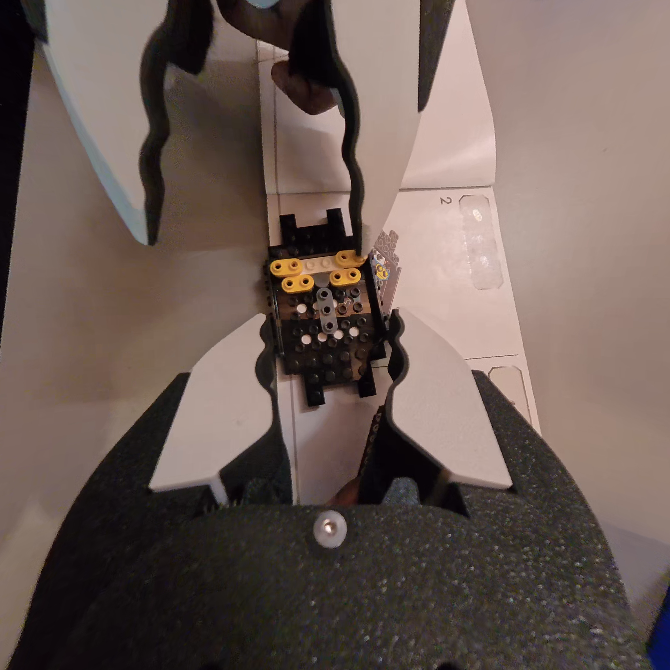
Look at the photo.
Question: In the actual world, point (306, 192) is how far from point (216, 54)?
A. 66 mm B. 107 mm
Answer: B

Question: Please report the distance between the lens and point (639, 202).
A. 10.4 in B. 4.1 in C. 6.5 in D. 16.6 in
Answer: C

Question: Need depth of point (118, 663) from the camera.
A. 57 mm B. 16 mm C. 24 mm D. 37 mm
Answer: D

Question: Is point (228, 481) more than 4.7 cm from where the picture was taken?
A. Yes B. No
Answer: A

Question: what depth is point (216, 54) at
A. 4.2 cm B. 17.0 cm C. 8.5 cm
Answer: B

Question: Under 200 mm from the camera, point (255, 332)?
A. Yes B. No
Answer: A

